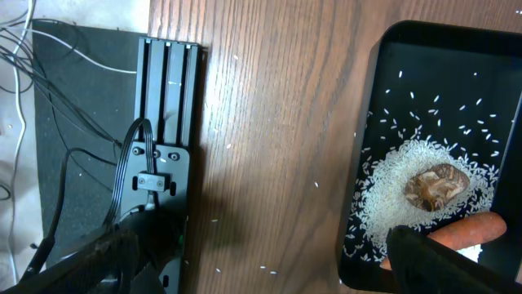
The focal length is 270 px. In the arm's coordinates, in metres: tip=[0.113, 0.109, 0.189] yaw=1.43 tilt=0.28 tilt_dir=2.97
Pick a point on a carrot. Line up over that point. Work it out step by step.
Carrot: at (481, 228)
Spot straight below the gripper: (261, 146)
Gap right in the picture ≈ 0.234 m
Gap up in the picture ≈ -0.081 m
Picture right, in the arm's axes = (cos(yaw), sin(yaw)) = (cos(1.43), sin(1.43)) = (0.140, 0.990)
Picture up, in the arm's axes = (-sin(yaw), cos(yaw)) = (-0.990, 0.140)
Move = gap right · picture right + gap up · picture up = 0.234 · (0.140, 0.990) + (-0.081) · (-0.990, 0.140) = (0.113, 0.220) m
New position = tip + move = (0.113, 0.109) + (0.113, 0.220) = (0.226, 0.329) m
Distance to move = √(0.113² + 0.220²) = 0.247 m
Already lined up (within 0.02 m)? 0.247 ≥ 0.02, so no
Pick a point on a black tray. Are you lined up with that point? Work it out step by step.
Black tray: at (459, 62)
Spot straight below the gripper: (261, 146)
Gap right in the picture ≈ 0.205 m
Gap up in the picture ≈ 0.090 m
Picture right, in the arm's axes = (cos(yaw), sin(yaw)) = (cos(1.43), sin(1.43)) = (0.140, 0.990)
Picture up, in the arm's axes = (-sin(yaw), cos(yaw)) = (-0.990, 0.140)
Move = gap right · picture right + gap up · picture up = 0.205 · (0.140, 0.990) + 0.090 · (-0.990, 0.140) = (-0.060, 0.216) m
New position = tip + move = (0.113, 0.109) + (-0.060, 0.216) = (0.053, 0.325) m
Distance to move = √((-0.060)² + 0.216²) = 0.224 m
Lined up (within 0.02 m)? 0.224 ≥ 0.02, so no
